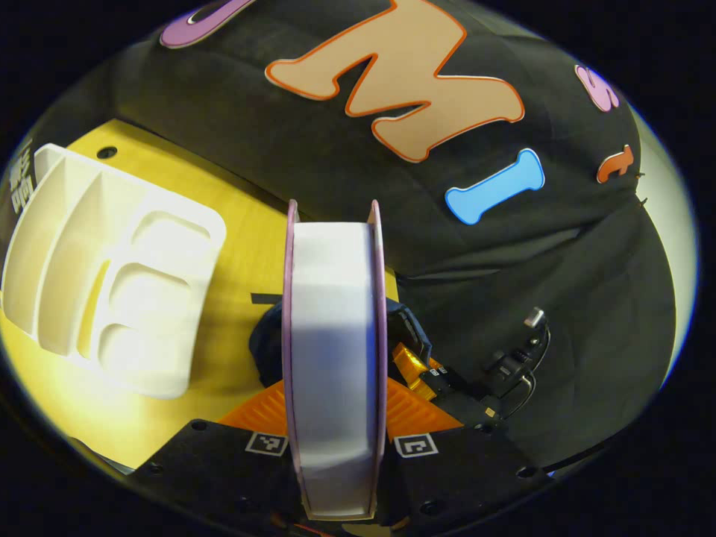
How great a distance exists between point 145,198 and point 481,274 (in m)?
0.931

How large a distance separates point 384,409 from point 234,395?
391 mm

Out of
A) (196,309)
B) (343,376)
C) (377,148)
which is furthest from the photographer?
(377,148)

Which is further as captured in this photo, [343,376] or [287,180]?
[287,180]

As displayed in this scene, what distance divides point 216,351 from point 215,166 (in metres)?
0.501

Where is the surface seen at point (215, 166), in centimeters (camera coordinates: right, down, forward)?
(-35.9, -30.2, 48.3)

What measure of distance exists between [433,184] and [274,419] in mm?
526

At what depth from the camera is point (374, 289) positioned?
94 mm

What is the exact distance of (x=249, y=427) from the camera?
67 mm

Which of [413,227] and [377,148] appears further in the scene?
[413,227]

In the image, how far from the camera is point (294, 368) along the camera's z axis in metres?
0.080

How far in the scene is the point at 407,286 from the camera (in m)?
0.940

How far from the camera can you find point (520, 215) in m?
0.537

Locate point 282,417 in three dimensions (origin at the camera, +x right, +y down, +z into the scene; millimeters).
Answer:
(-31, 72, 80)

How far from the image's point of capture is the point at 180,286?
200mm

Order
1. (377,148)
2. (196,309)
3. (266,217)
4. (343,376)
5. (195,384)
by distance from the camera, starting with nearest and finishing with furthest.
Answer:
(343,376) < (196,309) < (195,384) < (377,148) < (266,217)

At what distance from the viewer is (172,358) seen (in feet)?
0.555

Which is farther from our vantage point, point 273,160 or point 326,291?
point 273,160

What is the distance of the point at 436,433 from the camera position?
0.215ft

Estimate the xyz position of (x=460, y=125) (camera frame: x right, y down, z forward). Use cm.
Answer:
(18.4, -28.3, 31.9)

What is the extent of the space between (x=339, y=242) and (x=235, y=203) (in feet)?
1.703

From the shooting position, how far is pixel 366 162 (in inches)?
16.67

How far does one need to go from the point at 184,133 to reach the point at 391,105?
0.418 metres
